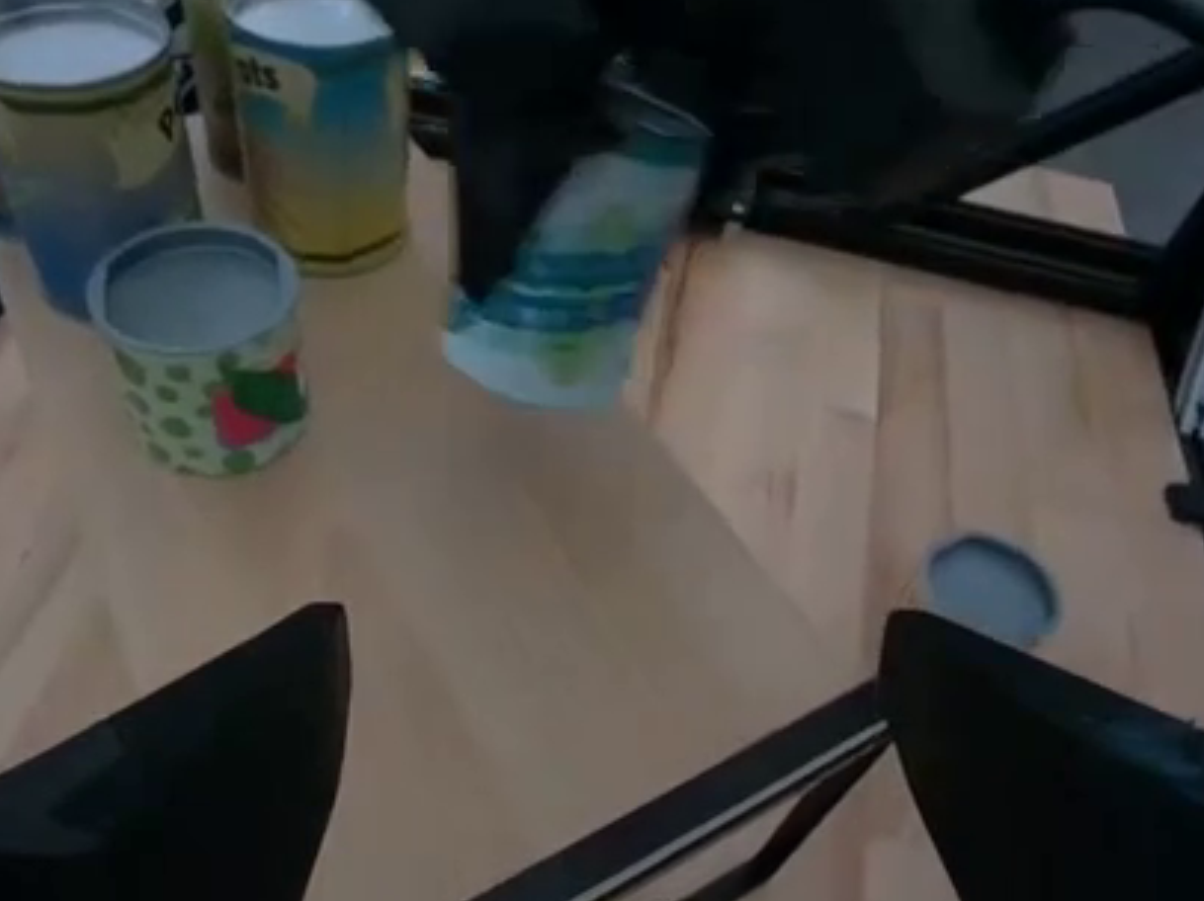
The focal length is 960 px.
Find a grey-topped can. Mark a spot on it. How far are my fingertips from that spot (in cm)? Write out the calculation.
Where the fingertips would meet: at (638, 664), depth ≈ 11.0 cm
Grey-topped can: at (197, 283), depth ≈ 30.8 cm
Ahead = object depth − fingertip depth = 30.8 − 11.0 = 19.8 cm
Right of the fingertips ≈ -12.4 cm
Down from the fingertips ≈ -8.8 cm
Total distance = √(ahead² + right² + down²) = √(19.8² + (-12.4)² + (-8.8)²) = 25.0 cm
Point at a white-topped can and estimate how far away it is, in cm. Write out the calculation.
Position in the image: (321, 96)
Edge pixels: (240, 126), (405, 110)
Apparent size = √((405 − 240)² + (126 − 110)²) = 166 px
True size ≈ 6.1 cm
Distance from the camera = focal length × true size ÷ apparent size = 960 × 6.1 ÷ 166 = 35.3 cm
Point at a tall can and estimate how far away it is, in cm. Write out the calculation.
Position in the image: (63, 45)
Edge pixels: (1, 172), (174, 110)
Apparent size = √((174 − 1)² + (172 − 110)²) = 184 px
True size ≈ 6.0 cm
Distance from the camera = focal length × true size ÷ apparent size = 960 × 6.0 ÷ 184 = 31.3 cm
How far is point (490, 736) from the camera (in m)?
0.27
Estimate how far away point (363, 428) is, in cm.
34.0
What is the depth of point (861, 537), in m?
0.53
